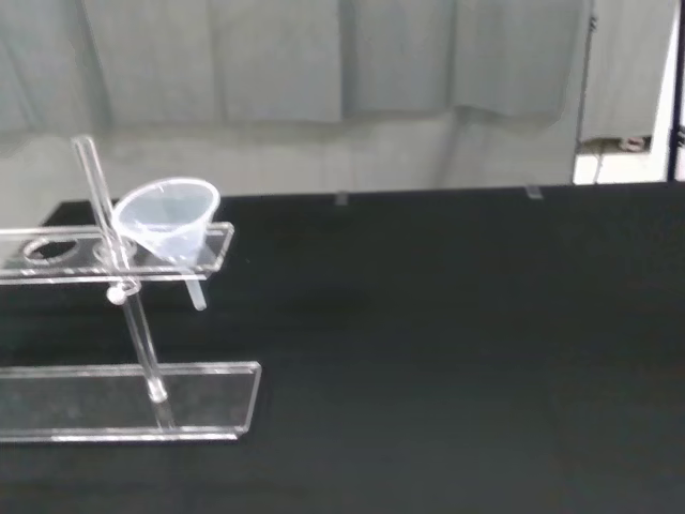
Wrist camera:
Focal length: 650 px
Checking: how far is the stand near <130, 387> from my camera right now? approximately 69.5 centimetres
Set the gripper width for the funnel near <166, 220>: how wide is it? approximately 7.5 centimetres
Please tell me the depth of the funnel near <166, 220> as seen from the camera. approximately 57.1 centimetres
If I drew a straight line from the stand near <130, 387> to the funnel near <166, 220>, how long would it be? approximately 22.2 centimetres
